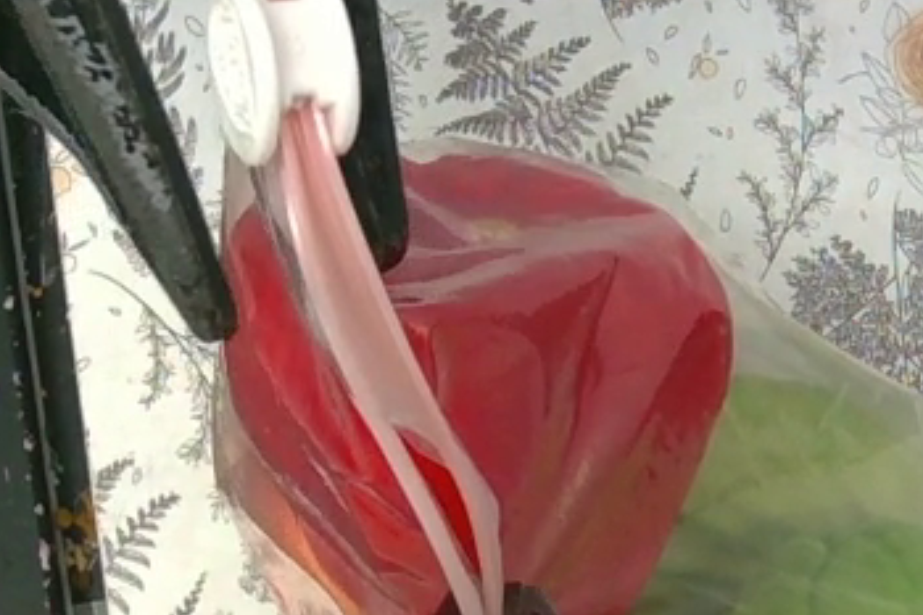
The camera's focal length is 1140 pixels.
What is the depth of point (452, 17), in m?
0.419
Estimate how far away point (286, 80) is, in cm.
10.9
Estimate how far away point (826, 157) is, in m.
0.430
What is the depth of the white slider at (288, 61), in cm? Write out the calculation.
Real size ≈ 1.4 cm
Endpoints: (211, 76), (354, 50)
Size in pixels = √((354 − 211)² + (76 − 50)²) = 145 px
Distance = focal length × real size / size in pixels = 1140 × 1.4 / 145 = 11.0 cm
